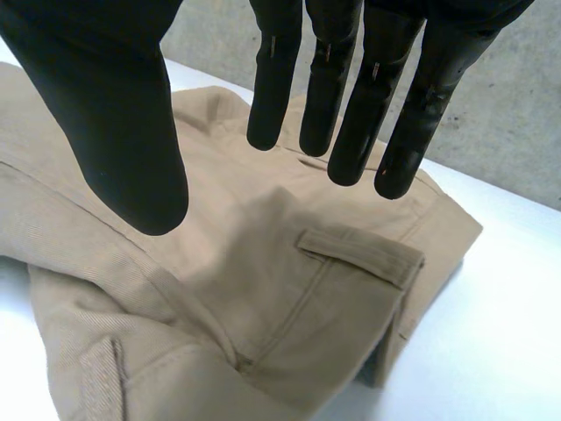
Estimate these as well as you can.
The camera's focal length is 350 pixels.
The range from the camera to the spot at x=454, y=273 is twenty-eight centimetres.
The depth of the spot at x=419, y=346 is twenty centimetres.
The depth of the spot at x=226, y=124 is thirty-eight centimetres.
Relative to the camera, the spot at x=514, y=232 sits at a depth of forty centimetres.
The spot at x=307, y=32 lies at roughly sixty-five centimetres from the camera.
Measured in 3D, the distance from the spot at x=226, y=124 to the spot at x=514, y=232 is thirty-five centimetres.
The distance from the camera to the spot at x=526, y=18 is forty-eight centimetres.
